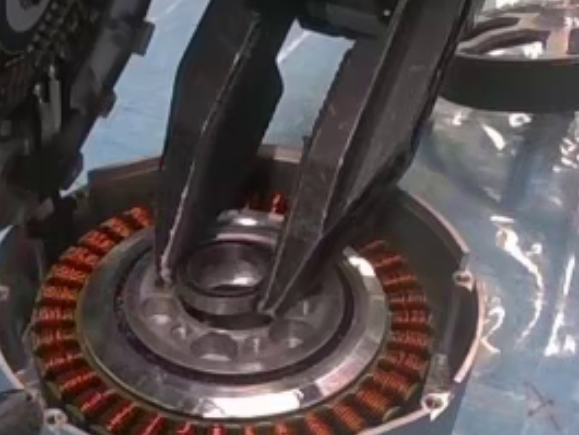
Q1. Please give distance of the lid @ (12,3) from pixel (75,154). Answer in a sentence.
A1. The estimated distance from pixel (75,154) to the lid @ (12,3) is 3.8 centimetres.

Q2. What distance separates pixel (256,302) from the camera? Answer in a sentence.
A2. Looking through the camera, pixel (256,302) is about 15.8 centimetres away.

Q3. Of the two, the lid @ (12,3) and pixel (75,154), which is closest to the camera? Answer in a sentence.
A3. From the camera's viewpoint, the closer of the lid @ (12,3) and pixel (75,154) is the lid @ (12,3).

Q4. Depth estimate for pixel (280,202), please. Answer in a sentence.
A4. The estimated depth of pixel (280,202) from the camera is 19.6 centimetres.

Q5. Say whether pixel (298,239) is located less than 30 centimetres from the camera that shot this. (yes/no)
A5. Yes.

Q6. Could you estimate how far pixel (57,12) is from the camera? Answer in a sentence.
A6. The range from the camera to pixel (57,12) is 15.8 centimetres.

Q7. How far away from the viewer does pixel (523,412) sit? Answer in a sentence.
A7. In camera coordinates, pixel (523,412) has a depth of 18.6 centimetres.

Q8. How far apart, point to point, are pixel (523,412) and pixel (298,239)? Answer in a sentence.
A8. Pixel (523,412) and pixel (298,239) are 6.9 centimetres apart.

